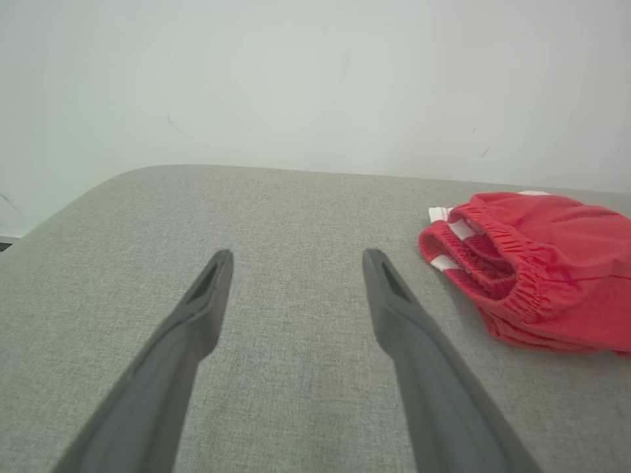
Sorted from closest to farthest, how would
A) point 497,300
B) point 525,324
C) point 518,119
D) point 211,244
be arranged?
point 525,324 → point 497,300 → point 211,244 → point 518,119

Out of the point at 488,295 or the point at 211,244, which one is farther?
the point at 211,244

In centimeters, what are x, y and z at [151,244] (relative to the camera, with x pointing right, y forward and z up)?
(-15.3, 28.8, -0.8)

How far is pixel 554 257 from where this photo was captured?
0.639 feet

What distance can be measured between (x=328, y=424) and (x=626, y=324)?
0.588 ft

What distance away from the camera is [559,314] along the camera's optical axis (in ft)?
0.603

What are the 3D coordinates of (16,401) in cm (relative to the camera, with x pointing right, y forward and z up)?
(-17.6, 16.5, -9.7)

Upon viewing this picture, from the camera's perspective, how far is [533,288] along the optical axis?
185 millimetres

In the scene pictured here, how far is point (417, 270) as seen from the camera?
267mm

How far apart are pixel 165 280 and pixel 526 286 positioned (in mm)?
247

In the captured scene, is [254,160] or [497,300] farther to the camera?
[254,160]

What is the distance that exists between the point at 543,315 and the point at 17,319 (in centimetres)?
35.0

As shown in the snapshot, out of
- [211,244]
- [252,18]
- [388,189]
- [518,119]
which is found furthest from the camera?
[518,119]

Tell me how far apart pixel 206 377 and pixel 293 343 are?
0.189 feet

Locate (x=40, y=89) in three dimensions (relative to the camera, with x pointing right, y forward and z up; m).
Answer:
(-0.521, 0.565, 0.282)

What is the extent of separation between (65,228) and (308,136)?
0.415 m

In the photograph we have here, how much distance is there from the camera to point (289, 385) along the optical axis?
0.186 m

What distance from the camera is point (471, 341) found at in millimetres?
214

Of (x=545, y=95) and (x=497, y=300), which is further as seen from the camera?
(x=545, y=95)

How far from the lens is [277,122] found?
1.924 ft

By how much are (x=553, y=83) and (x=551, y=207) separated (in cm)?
40.6

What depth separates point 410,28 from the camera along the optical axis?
0.512 metres

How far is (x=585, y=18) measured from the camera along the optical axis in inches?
19.55
